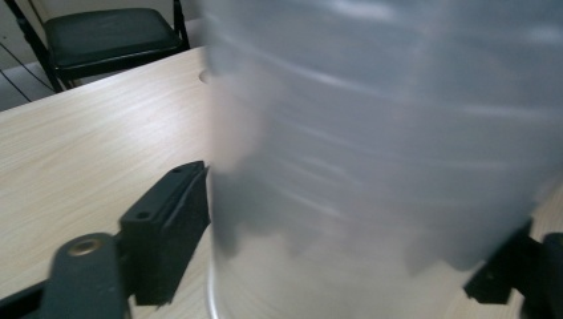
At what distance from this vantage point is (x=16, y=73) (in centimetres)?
110.2

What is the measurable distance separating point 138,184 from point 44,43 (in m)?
1.104

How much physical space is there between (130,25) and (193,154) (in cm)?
97.6

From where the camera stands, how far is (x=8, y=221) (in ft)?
0.682

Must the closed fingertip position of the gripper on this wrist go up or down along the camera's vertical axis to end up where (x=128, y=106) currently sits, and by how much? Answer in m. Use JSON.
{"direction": "up", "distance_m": 0.065}

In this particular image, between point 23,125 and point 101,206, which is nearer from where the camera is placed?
point 101,206

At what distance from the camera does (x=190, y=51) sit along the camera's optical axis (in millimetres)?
408

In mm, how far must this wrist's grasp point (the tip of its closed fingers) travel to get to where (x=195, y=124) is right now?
213

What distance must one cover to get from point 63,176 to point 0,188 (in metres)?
0.043

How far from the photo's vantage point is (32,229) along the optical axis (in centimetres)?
20.5

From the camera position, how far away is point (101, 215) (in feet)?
0.708

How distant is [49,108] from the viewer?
30.1 cm

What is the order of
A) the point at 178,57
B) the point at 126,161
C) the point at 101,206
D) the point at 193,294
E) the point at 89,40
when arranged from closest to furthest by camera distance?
the point at 193,294 → the point at 101,206 → the point at 126,161 → the point at 178,57 → the point at 89,40

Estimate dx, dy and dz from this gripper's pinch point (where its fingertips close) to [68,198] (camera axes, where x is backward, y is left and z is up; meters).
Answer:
(-0.111, 0.177, -0.023)

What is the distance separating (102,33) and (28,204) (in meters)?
0.939

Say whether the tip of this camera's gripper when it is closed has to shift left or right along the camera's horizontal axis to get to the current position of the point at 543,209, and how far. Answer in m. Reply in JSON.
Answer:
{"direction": "right", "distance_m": 0.214}

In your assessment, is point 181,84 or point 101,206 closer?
point 101,206

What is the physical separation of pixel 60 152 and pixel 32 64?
3.984 feet

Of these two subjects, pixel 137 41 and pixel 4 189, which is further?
pixel 137 41

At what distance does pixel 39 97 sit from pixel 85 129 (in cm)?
122.4

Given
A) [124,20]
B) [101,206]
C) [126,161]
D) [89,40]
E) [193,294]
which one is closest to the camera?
[193,294]

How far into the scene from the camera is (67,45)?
0.879 meters

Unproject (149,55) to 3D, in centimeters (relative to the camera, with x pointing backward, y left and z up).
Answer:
(-92.5, 42.7, 33.7)

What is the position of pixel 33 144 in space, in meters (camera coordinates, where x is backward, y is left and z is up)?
(-0.263, 0.228, 0.014)

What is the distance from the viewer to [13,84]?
1.113m

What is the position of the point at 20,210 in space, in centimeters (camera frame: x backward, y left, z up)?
(-21.5, 19.6, -3.8)

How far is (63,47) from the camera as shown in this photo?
87.1 centimetres
